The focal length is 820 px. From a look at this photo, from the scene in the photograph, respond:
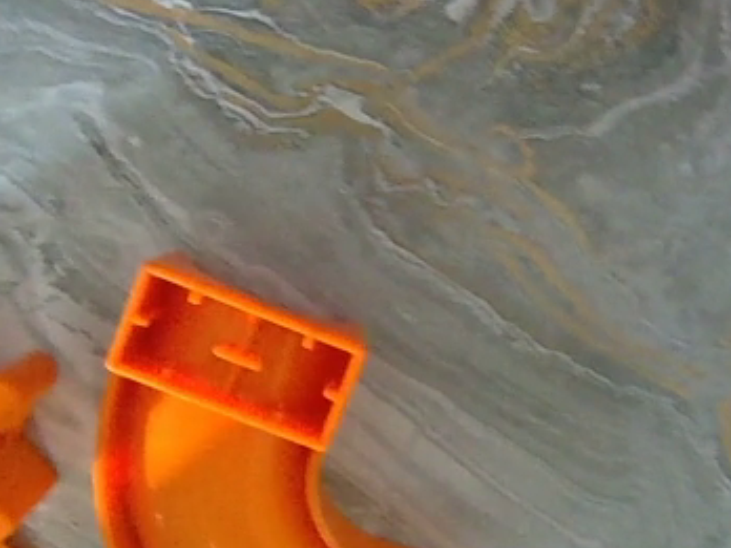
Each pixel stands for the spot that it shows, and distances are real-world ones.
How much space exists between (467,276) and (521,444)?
0.096 ft

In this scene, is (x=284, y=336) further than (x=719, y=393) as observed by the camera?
No

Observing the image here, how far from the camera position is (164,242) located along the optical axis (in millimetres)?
126

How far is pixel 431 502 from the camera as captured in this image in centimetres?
13.2

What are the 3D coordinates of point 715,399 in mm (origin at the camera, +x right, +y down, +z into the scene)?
(58, 21, 132)

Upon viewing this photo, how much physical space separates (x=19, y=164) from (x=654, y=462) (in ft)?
0.362

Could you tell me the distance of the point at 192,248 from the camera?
126mm

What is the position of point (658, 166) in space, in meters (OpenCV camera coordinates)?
(0.046, -0.017, 0.127)

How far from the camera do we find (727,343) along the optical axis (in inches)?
5.16

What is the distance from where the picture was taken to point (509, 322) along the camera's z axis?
5.09 inches

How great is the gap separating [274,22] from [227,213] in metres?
0.029

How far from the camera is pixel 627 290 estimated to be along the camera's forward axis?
12.9 centimetres

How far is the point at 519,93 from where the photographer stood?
0.411 ft

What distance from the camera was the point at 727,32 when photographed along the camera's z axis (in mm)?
125

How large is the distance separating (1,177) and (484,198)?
7.2cm

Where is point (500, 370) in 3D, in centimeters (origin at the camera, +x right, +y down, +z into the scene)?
(2.2, 1.6, 13.0)

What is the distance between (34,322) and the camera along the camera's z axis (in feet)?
0.415

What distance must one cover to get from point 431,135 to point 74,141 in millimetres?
53

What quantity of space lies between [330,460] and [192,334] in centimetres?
3.3
